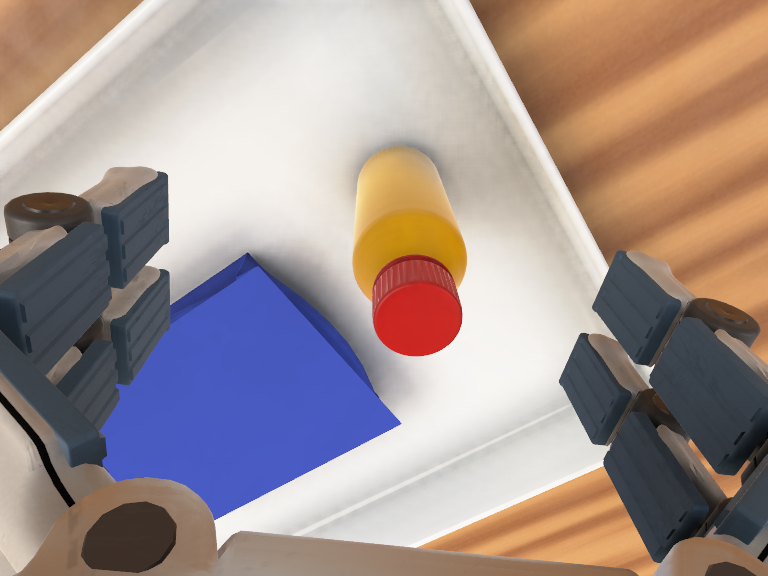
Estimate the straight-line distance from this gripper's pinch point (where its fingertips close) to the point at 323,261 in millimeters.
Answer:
128

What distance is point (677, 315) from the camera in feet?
0.403

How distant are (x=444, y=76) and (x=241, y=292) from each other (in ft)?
0.439

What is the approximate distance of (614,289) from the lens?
0.141m

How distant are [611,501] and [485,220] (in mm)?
249

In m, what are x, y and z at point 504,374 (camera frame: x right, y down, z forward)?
(0.072, 0.052, 0.312)

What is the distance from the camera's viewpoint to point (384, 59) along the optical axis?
22.5 centimetres

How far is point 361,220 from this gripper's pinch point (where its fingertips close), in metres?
0.044

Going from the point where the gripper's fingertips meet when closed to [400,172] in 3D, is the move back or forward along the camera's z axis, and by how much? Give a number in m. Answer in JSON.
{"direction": "forward", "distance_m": 0.056}

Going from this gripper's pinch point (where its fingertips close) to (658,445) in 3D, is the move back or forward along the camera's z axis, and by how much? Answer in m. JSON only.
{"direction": "back", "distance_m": 0.031}

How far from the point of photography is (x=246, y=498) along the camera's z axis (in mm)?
314

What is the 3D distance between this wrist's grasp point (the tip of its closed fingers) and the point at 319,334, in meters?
0.114

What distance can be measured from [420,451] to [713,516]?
24.9 centimetres

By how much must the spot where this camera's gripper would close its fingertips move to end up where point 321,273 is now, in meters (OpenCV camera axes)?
(-0.034, -0.008, 0.126)

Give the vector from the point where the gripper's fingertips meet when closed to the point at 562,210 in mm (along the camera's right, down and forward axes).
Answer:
(75, -33, 71)

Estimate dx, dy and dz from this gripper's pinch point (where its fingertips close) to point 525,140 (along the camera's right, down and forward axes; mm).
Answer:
(54, -58, 54)

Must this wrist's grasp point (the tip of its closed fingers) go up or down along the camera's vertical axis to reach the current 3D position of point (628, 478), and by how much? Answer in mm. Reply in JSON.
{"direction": "down", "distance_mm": 46}

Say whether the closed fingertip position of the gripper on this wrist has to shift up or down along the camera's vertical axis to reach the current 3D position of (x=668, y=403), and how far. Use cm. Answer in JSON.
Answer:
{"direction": "down", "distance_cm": 2.6}

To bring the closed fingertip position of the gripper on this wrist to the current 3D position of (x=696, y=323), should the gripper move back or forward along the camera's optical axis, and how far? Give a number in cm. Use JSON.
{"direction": "back", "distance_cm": 3.7}

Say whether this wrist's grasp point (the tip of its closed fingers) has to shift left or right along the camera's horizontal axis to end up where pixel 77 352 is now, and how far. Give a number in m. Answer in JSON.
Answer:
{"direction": "left", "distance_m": 0.065}
